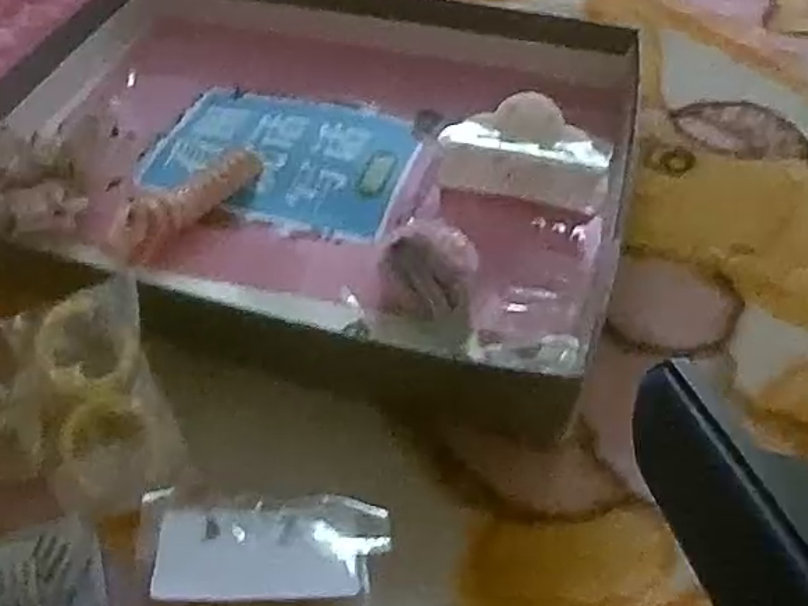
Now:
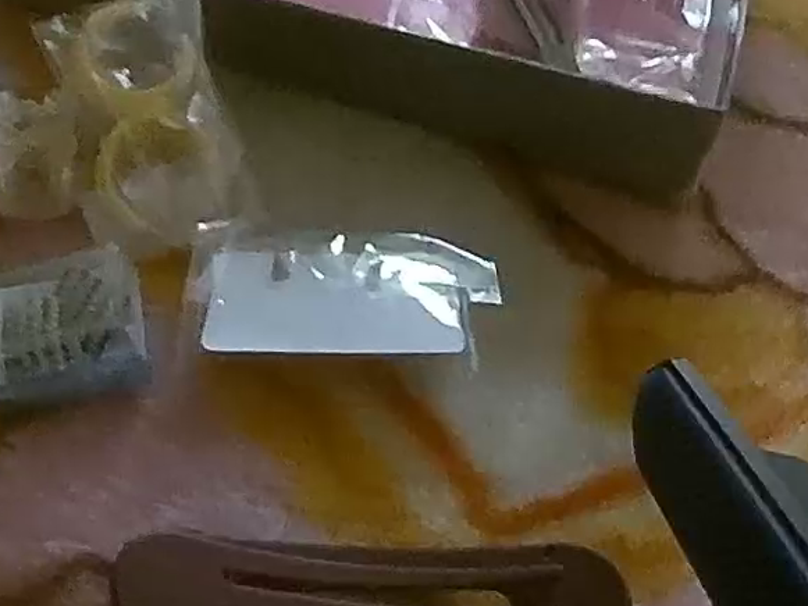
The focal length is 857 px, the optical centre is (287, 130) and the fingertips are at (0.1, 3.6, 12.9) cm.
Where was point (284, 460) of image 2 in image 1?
out of view
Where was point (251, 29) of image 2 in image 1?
[182, 315]
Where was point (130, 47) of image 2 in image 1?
[79, 345]
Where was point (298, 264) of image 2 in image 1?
[225, 525]
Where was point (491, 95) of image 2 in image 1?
[387, 370]
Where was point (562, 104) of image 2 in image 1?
[448, 377]
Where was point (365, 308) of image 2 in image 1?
[279, 561]
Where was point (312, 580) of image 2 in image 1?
out of view
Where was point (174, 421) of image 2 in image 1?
out of view
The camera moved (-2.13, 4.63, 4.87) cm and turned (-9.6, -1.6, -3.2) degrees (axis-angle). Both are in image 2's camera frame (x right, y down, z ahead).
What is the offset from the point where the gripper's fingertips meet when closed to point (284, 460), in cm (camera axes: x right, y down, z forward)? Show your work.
Same point in image 1: out of view, so can't triangulate
Estimated depth ≈ 19.3 cm
Right of the camera ≈ -0.1 cm
Down from the camera ≈ 7.9 cm
From the fingertips = (right, down, depth) − fingertips = (-0.1, 7.9, 19.3) − (0.1, 3.6, 12.9) = (-0.2, 4.3, 6.4) cm
Between the fingers? no
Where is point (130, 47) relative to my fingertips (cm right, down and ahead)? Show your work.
Same point in image 1: (79, 345)
Lens distortion: too large to triangulate
Estimated depth ≈ 25.0 cm
Right of the camera = (x − centre x) × depth ÷ focal length = (130 − 287) × 25.0 ÷ 857 = -4.6 cm
Down from the camera = (y − centre y) × depth ÷ focal length = (47 − 130) × 25.0 ÷ 857 = -2.4 cm
From the fingertips = (right, down, depth) − fingertips = (-4.6, -2.4, 25.0) − (0.1, 3.6, 12.9) = (-4.7, -6.0, 12.1) cm
Between the fingers? no
